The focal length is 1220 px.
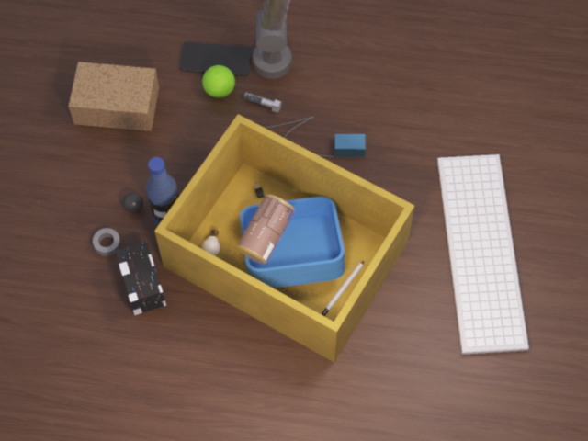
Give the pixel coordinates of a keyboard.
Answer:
(481, 255)

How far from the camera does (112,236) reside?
2.500 m

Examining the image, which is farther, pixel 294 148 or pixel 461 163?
pixel 461 163

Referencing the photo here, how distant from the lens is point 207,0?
2.769 m

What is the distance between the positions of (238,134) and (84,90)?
1.200ft

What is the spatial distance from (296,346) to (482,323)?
370 mm

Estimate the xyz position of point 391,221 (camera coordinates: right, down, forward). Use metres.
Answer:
(0.194, 0.003, 2.429)

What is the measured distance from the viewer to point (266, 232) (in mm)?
2333

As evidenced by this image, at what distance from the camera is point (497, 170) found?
255.6 cm

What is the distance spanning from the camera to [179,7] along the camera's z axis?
108.70 inches

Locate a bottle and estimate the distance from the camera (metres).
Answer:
(160,190), 2.376 metres

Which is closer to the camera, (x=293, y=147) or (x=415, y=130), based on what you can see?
(x=293, y=147)

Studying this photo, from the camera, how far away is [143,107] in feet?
8.394

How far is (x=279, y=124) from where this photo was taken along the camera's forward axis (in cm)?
262.4

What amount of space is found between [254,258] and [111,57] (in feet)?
2.107

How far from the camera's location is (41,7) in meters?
2.763

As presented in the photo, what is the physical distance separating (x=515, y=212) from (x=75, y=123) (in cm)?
95.2

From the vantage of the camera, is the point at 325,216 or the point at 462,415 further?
the point at 325,216

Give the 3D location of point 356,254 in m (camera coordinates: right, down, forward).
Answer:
(0.126, 0.068, 2.489)
